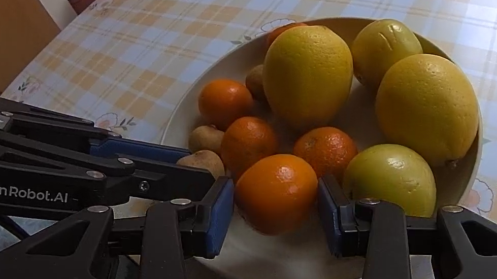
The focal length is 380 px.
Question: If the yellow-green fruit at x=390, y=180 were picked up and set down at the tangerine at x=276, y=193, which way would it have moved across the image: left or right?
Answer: left

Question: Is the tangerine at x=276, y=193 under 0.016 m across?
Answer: No

